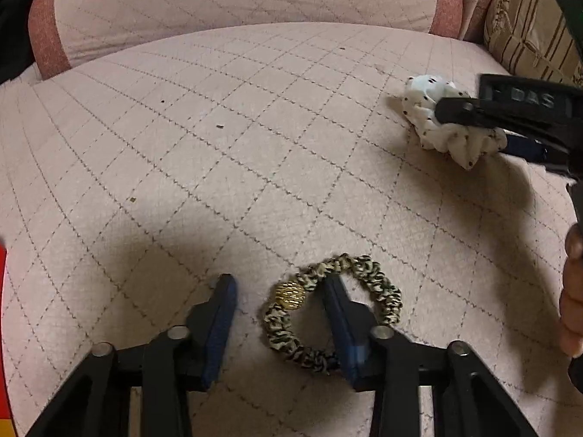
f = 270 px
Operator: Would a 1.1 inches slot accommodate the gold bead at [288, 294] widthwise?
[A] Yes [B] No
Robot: A
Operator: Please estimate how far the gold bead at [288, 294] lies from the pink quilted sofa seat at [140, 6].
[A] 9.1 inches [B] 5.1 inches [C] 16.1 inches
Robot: C
